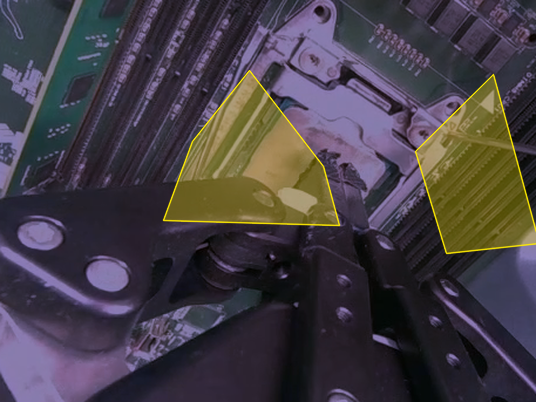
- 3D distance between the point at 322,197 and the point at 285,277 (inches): 1.3
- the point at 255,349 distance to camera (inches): 2.9
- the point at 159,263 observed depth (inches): 3.6
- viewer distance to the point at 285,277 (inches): 4.4
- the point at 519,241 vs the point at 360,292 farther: point at 519,241
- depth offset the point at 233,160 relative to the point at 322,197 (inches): 1.5
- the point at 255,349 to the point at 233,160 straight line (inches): 4.2
